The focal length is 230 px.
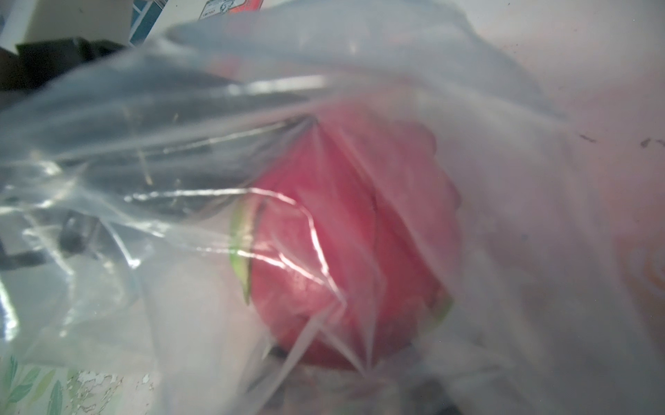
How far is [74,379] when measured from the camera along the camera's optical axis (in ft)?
0.745

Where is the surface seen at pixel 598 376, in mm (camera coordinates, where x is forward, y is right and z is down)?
(96, 108, 62)

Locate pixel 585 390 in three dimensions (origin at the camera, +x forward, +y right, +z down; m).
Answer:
(0.096, 0.103, 0.067)

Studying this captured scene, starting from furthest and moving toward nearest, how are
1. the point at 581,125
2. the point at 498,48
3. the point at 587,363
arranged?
the point at 498,48, the point at 581,125, the point at 587,363

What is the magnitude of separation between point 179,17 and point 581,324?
60.3 centimetres

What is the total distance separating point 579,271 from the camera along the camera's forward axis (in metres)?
0.108

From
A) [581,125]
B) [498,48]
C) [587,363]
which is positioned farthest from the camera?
[498,48]

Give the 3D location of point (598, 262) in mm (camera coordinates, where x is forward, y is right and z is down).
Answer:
(107, 120, 20)

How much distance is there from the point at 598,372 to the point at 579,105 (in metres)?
0.125

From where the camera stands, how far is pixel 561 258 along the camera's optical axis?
0.113m

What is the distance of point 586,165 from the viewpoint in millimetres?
120

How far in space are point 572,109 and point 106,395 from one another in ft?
1.304

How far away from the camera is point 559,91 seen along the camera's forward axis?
0.136 meters

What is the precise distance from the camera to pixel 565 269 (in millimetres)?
111

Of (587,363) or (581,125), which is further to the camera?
(581,125)

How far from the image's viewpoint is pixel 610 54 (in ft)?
0.434

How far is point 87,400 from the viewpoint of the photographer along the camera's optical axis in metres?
0.212

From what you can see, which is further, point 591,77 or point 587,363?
point 591,77

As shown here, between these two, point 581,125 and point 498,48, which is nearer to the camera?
point 581,125

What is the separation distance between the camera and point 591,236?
110 mm

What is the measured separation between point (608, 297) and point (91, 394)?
380mm

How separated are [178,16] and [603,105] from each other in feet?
1.878
